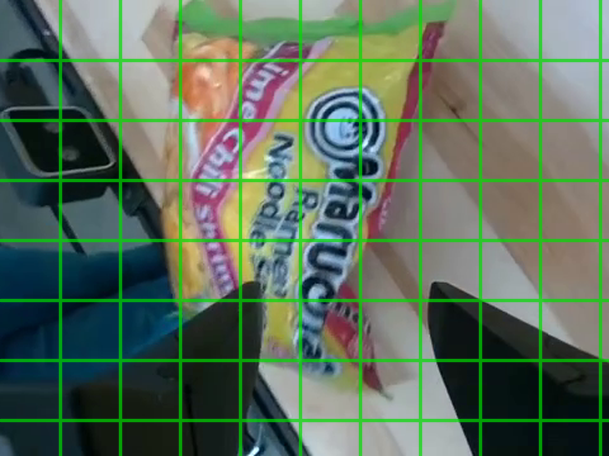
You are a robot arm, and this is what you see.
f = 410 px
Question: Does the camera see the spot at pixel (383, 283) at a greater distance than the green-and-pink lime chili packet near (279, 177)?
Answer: yes

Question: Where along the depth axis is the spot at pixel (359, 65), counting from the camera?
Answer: The image puts the spot at pixel (359, 65) at a depth of 4.5 inches.

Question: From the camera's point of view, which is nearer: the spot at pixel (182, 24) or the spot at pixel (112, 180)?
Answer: Comparing how far the spot at pixel (182, 24) and the spot at pixel (112, 180) are from the camera, the nearer is the spot at pixel (182, 24).

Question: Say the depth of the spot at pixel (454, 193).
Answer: The z-distance from the camera to the spot at pixel (454, 193) is 5.8 inches.

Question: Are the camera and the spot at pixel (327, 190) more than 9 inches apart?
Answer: no

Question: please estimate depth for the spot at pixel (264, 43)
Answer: The depth at the spot at pixel (264, 43) is 5.4 inches.

